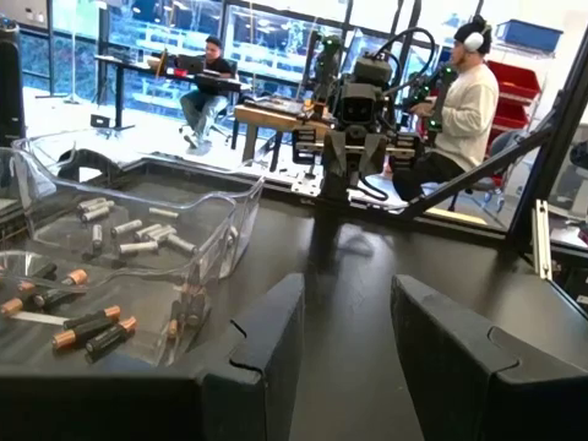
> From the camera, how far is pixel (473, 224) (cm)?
Approx. 76.1 cm
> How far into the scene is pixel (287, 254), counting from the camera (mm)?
Approx. 497 mm
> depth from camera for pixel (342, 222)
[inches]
Approx. 25.3 in
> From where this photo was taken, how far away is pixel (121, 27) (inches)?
Approx. 139.0 in
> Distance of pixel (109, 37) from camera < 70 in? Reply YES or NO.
NO
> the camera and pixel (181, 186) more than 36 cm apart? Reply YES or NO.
YES
